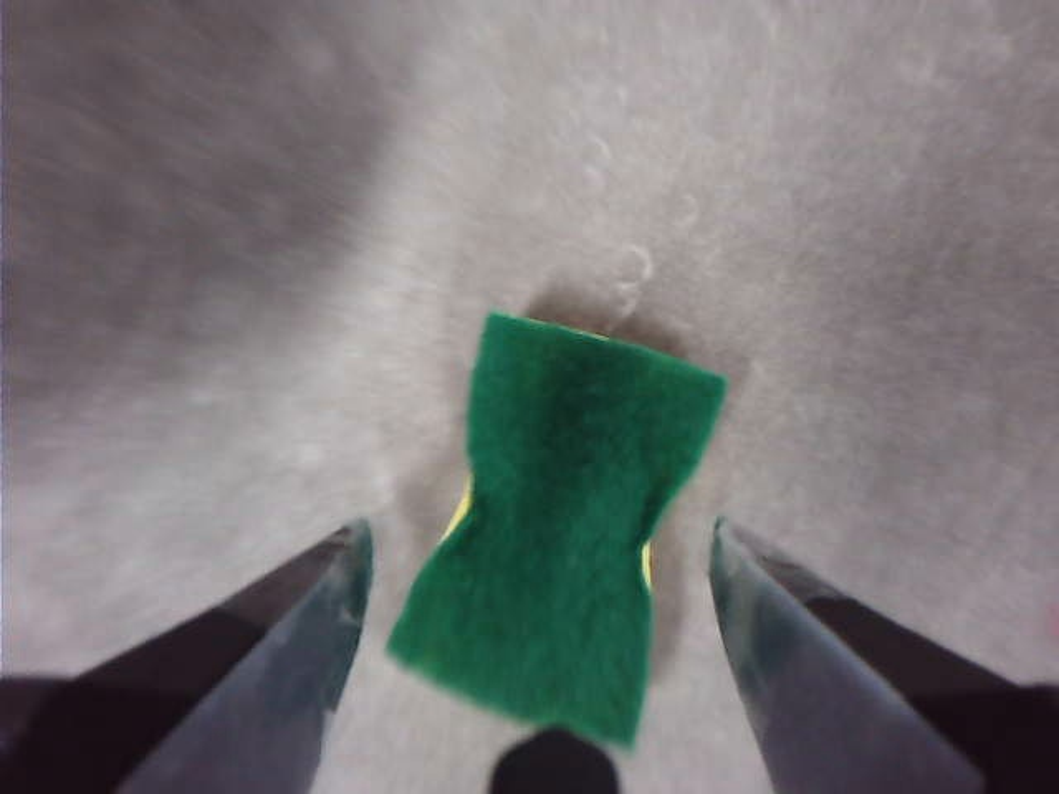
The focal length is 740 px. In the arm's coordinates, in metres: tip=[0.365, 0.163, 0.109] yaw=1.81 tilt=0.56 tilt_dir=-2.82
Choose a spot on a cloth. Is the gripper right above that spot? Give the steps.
Cloth: at (563, 530)
Going straight down, the gripper lands at: (551, 537)
Error right in the image ≈ 0.003 m
Error up in the image ≈ 0.001 m
Image right, in the arm's axes = (cos(yaw), sin(yaw)) = (cos(1.81), sin(1.81)) = (-0.237, 0.972)
Image up, in the arm's axes = (-sin(yaw), cos(yaw)) = (-0.972, -0.237)
Move = error right × image right + error up × image up = 0.003 × (-0.237, 0.972) + 0.001 × (-0.972, -0.237) = (-0.002, 0.003) m
Goal = tip + move = (0.365, 0.163) + (-0.002, 0.003) = (0.363, 0.166) m
Distance to move = √((-0.002)² + 0.003²) = 0.004 m
Lined up (within 0.02 m)? 0.004 < 0.02, so yes
